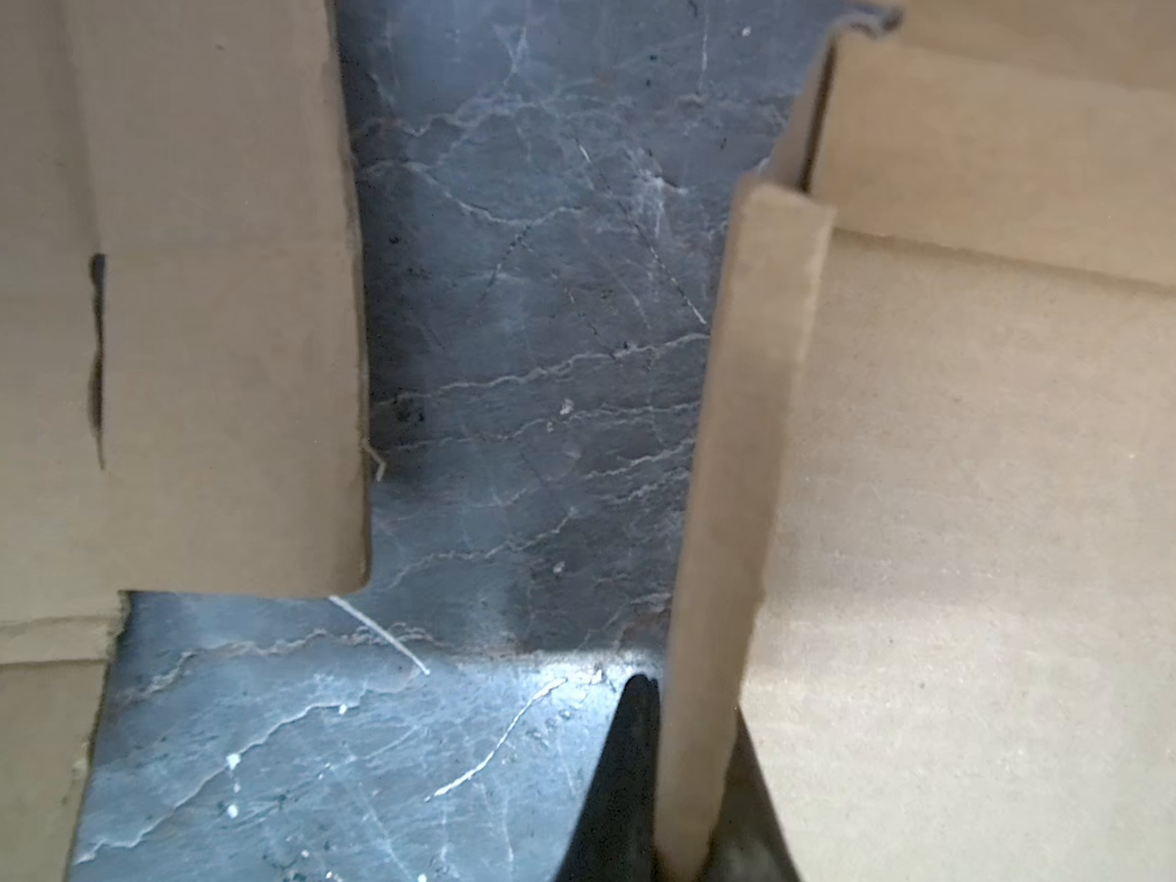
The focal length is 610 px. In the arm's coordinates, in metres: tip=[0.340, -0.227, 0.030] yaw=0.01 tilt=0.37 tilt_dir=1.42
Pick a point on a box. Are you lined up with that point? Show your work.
Box: pixel (86, 373)
Where the gripper would land: (665, 644)
Offset right in the image ≈ -0.094 m
Offset up in the image ≈ 0.050 m
Image right, in the arm's axes = (cos(yaw), sin(yaw)) = (cos(0.01), sin(0.01)) = (1.000, 0.010)
Image up, in the arm's axes = (-sin(yaw), cos(yaw)) = (-0.010, 1.000)
Move = offset right × image right + offset up × image up = -0.094 × (1.000, 0.010) + 0.050 × (-0.010, 1.000) = (-0.095, 0.049) m
New position = tip + move = (0.340, -0.227) + (-0.095, 0.049) = (0.245, -0.178) m
Distance to move = √((-0.095)² + 0.049²) = 0.107 m
Lined up (within 0.02 m)? 0.107 ≥ 0.02, so no
